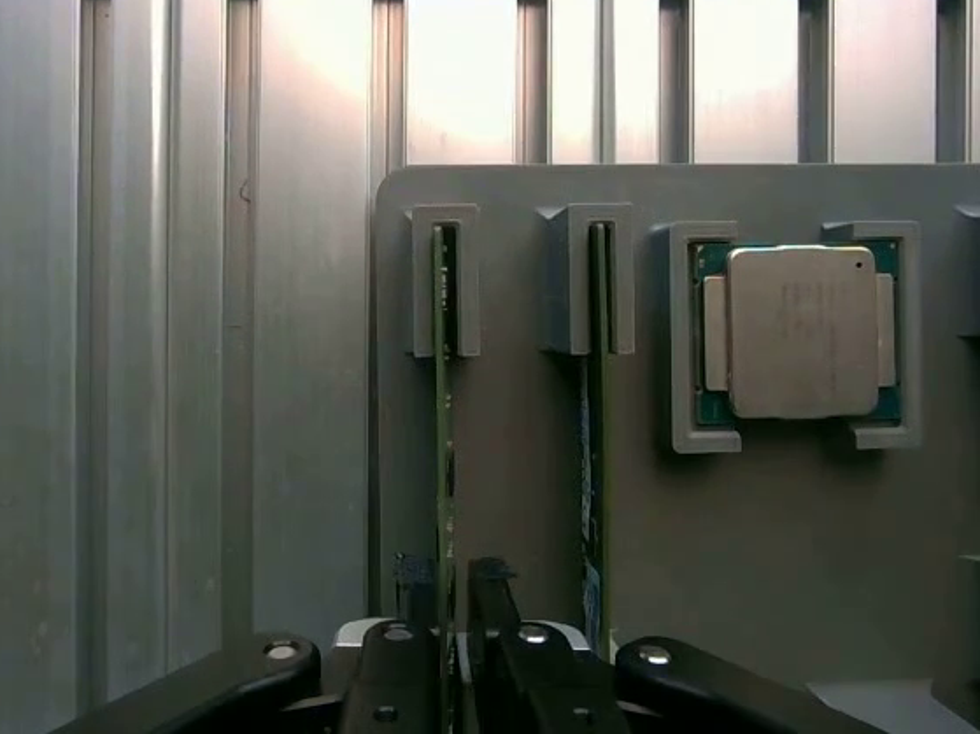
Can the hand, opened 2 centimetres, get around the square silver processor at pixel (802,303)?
Nope
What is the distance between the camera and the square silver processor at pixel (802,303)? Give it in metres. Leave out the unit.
0.17
